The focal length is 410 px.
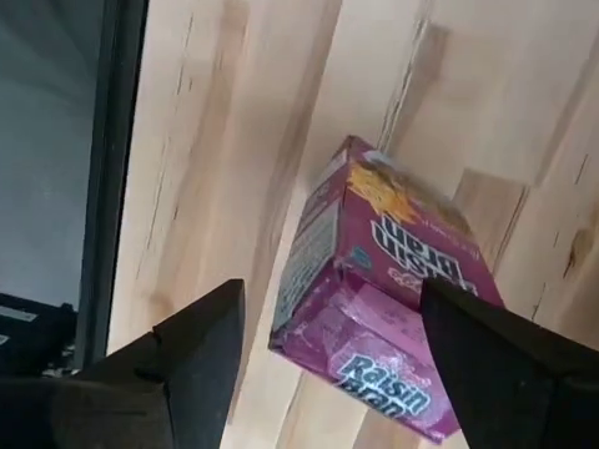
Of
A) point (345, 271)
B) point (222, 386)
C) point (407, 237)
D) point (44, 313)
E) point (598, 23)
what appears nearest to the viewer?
point (222, 386)

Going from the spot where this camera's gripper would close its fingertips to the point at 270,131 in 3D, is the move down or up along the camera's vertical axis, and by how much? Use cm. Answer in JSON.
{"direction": "up", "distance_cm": 7.1}

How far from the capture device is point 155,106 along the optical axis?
225 millimetres

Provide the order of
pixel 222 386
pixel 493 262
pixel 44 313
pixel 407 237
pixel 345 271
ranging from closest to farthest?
pixel 222 386
pixel 345 271
pixel 407 237
pixel 493 262
pixel 44 313

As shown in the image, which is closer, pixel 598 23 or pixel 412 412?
pixel 412 412

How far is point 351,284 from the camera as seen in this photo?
125mm

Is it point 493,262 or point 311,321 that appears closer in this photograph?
point 311,321

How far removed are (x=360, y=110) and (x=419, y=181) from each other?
0.169 feet

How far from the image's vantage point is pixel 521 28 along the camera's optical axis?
20.1cm

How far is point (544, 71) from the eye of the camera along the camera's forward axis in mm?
206

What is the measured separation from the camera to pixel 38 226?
50.57 inches

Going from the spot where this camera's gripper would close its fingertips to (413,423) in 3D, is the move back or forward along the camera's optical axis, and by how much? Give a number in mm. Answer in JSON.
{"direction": "forward", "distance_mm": 33}

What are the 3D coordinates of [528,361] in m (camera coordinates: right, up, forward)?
(0.036, -0.022, 0.063)

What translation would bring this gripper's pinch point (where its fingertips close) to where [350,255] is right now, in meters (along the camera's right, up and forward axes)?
(0.006, 0.009, 0.022)

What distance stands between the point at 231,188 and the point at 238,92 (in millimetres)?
54

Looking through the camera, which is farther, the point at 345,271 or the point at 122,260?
the point at 122,260

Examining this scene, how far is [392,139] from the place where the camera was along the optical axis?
0.728 ft

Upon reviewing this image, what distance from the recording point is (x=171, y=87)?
221 millimetres

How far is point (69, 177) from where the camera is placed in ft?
4.010

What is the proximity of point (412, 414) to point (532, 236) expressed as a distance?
0.485 ft

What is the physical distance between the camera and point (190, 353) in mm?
66

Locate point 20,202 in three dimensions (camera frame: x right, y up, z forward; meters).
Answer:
(-0.877, 0.069, 1.262)

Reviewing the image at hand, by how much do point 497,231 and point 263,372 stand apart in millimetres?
176

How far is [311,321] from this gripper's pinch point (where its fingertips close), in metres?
0.024

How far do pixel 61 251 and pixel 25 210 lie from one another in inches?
6.55

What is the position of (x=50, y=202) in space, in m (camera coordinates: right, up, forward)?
(-0.777, 0.068, 1.254)

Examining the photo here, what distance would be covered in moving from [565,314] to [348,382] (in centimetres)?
18.8
